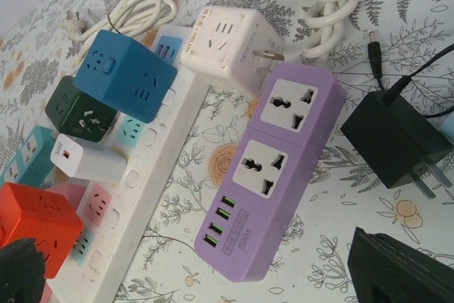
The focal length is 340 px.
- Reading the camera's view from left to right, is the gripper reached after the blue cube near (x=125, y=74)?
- yes
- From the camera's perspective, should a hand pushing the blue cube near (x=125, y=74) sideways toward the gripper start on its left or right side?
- left
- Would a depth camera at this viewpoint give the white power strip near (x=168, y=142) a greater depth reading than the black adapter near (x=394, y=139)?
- yes
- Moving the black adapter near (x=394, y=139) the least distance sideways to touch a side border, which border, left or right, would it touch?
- right
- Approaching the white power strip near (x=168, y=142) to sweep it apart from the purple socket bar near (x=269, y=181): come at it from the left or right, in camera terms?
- right
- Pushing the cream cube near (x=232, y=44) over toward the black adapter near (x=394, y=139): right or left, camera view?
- right
